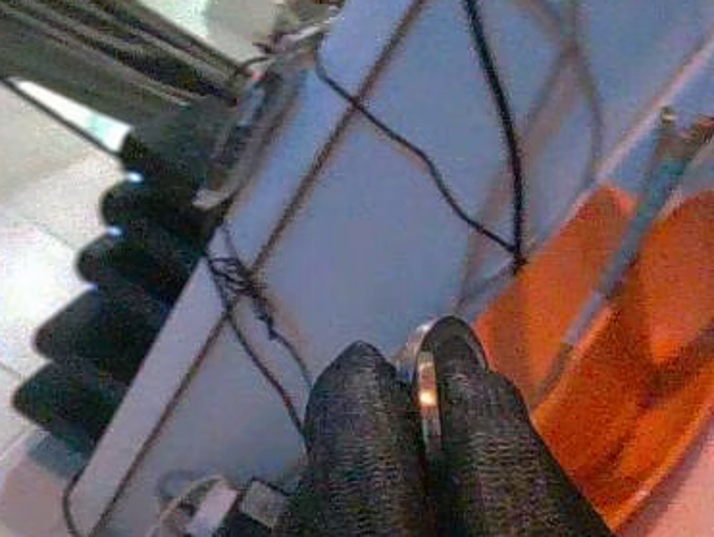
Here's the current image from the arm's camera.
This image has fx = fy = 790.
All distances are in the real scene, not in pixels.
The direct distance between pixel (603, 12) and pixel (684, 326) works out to 223 mm.
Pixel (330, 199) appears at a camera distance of 552 mm.
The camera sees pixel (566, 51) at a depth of 485 mm.
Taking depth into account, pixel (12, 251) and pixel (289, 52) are 692 mm apart.
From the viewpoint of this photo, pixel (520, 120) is 503 mm away.
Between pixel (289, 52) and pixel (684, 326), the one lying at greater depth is pixel (289, 52).
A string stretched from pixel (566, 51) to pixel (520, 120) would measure 49 mm.
